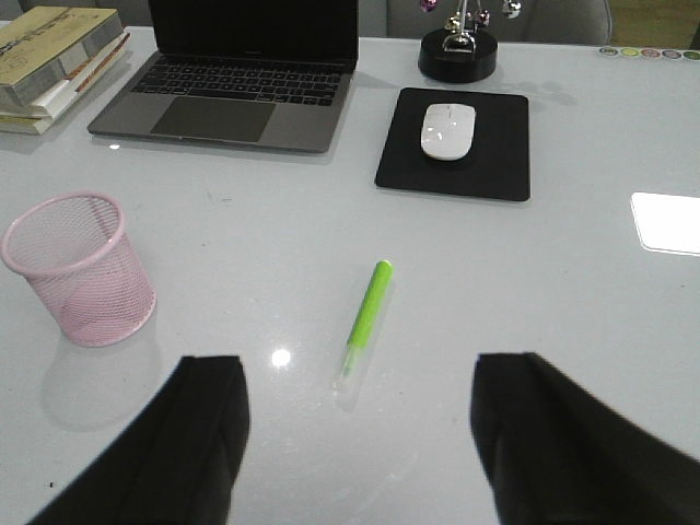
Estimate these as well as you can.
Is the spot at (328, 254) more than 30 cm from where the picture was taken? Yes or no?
yes
